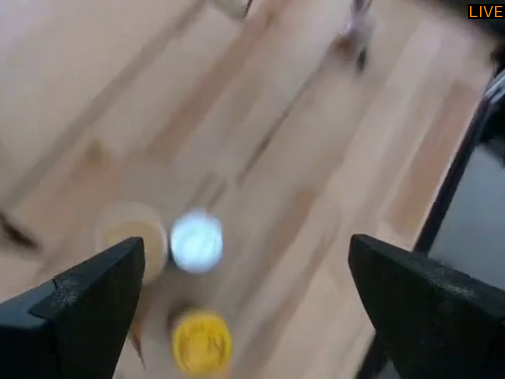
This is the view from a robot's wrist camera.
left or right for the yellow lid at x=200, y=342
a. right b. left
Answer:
b
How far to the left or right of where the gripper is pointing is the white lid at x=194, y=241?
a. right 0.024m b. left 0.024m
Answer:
b
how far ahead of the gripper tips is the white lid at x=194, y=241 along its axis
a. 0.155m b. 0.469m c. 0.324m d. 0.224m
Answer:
a
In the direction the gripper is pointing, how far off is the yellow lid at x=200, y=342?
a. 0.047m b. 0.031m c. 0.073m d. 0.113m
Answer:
d
